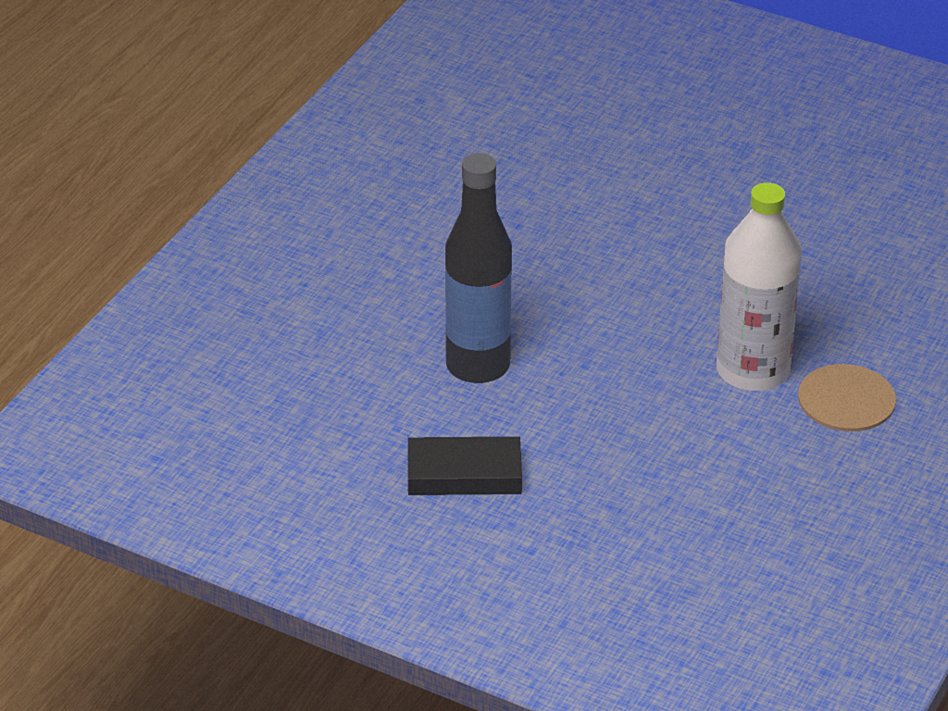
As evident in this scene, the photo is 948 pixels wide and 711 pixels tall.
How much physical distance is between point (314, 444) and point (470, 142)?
47.9cm

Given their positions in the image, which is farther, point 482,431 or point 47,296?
point 47,296

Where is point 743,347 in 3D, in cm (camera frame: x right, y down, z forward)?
(24.6, -0.7, 268.4)

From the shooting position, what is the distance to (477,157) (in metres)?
2.599

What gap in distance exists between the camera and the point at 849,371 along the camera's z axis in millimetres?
2729

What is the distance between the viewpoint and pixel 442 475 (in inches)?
102.18

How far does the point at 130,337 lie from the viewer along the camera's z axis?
9.084 ft

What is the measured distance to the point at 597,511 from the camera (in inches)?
102.03

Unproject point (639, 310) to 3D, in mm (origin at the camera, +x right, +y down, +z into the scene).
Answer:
(157, -43, 2801)

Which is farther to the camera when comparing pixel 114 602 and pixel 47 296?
pixel 47 296

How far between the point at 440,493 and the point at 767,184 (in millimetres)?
400

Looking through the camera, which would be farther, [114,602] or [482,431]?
[114,602]

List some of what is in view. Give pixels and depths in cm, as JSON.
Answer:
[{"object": "coaster", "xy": [846, 397], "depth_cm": 270.1}]

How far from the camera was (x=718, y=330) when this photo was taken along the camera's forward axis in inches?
106.79

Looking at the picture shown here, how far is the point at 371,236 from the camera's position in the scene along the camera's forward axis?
2886 millimetres

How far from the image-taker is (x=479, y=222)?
261.6cm

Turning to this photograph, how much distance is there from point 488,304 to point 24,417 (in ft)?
1.428

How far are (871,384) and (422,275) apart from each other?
1.466ft
